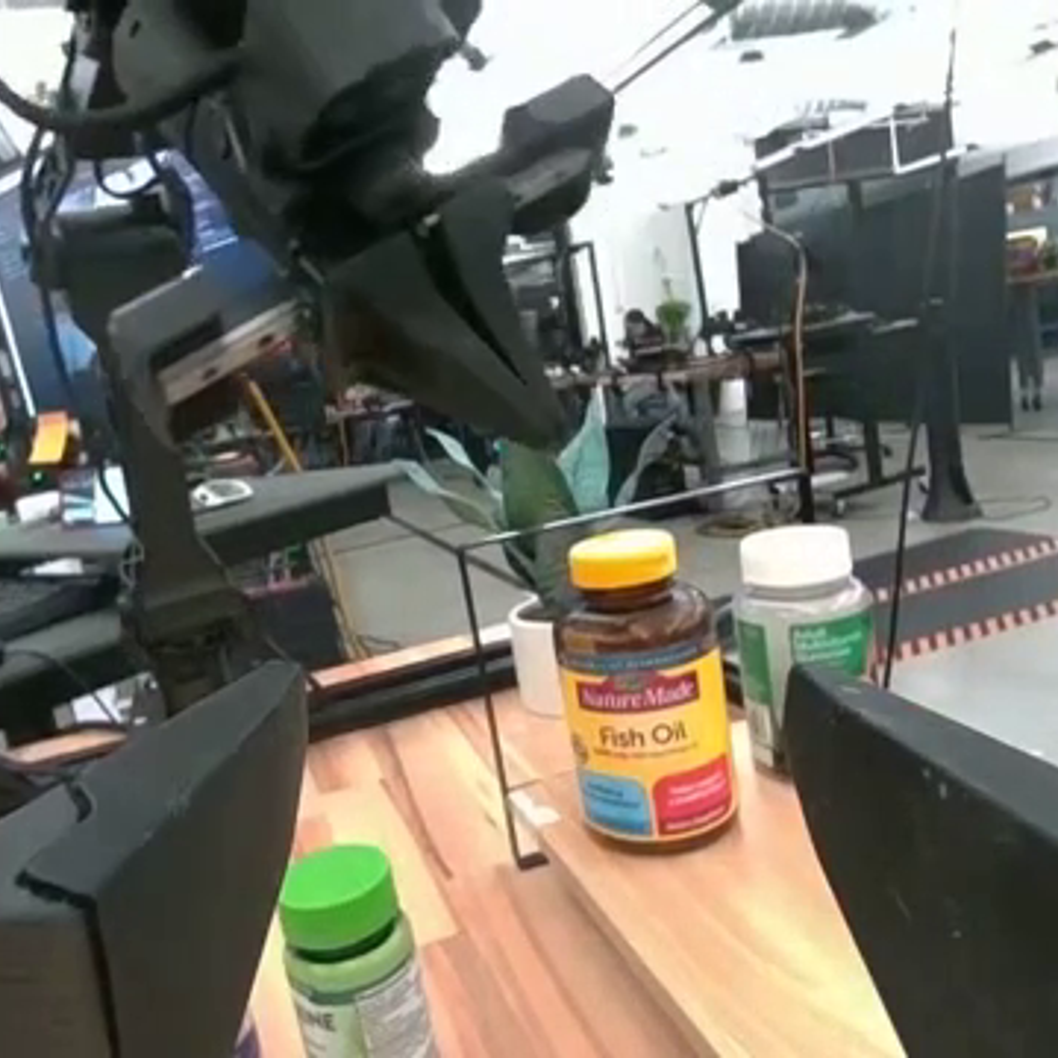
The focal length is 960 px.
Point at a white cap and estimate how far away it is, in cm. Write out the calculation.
Pixel: (797, 556)
Opposite edges: (742, 558), (850, 558)
Span in pixels = 850 - 742 = 108 px
Physical span ~ 4.9 cm
Distance from the camera = focal length * physical span / span in pixels = 960 * 4.9 / 108 = 43.6 cm
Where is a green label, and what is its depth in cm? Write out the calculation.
Pixel: (821, 642)
Opposite edges: (792, 643), (871, 643)
Span in pixels = 871 - 792 = 79 px
Physical span ~ 3.8 cm
Distance from the camera = focal length * physical span / span in pixels = 960 * 3.8 / 79 = 46.2 cm
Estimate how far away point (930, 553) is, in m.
3.617
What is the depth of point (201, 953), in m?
0.075
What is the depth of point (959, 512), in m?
3.664
